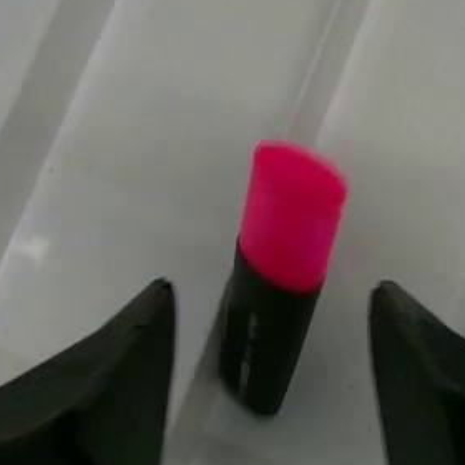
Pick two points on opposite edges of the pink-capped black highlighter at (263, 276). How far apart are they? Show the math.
Physical size ≈ 2.5 cm
Edge pixels: (233, 270), (319, 289)
Size in pixels = √((319 - 233)² + (289 - 270)²) = 88 px
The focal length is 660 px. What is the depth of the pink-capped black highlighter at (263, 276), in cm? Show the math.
Depth = focal length × physical size / size in pixels = 660 × 2.5 / 88 = 18.8 cm
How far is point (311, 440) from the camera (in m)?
0.223
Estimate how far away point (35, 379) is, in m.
0.090
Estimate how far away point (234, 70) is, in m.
0.253
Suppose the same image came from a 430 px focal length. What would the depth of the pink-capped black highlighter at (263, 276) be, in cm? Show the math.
Depth = focal length × physical size / size in pixels = 430 × 2.5 / 88 = 12.2 cm
